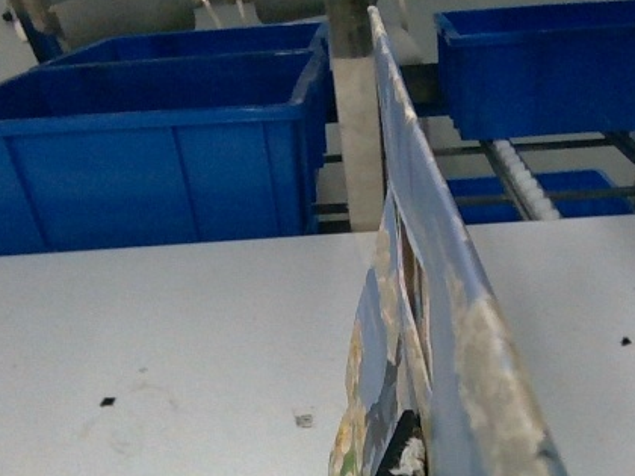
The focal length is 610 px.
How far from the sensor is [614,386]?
1.473ft

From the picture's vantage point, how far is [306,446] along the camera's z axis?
1.447 feet

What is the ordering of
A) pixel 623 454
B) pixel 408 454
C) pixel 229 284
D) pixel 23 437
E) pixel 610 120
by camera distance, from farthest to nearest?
pixel 610 120 → pixel 229 284 → pixel 23 437 → pixel 623 454 → pixel 408 454

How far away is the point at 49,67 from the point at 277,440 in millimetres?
811

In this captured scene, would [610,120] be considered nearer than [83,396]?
No

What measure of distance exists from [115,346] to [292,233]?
0.248 meters

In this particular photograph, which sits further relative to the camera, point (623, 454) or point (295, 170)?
point (295, 170)

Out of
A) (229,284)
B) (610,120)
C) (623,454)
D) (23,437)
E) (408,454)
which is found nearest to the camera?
(408,454)

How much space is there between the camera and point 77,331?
58.4cm

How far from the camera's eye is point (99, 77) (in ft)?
3.269

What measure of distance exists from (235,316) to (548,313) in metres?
0.283

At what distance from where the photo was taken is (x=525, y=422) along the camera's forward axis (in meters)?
0.060

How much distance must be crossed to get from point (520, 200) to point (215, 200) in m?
0.421

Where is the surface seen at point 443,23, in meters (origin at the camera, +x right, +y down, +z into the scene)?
(0.213, -0.359, 1.055)

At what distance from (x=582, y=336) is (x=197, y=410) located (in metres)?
0.323

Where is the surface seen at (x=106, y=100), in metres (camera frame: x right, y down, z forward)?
(-0.325, -0.211, 1.008)

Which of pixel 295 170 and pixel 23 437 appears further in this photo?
pixel 295 170

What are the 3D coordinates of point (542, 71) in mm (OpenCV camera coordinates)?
(342, -253, 938)

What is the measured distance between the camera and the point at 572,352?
482 millimetres

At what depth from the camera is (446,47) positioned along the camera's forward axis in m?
1.032

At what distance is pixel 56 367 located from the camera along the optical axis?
0.548 meters

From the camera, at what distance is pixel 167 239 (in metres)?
0.744

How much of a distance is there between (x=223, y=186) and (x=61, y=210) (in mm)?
194
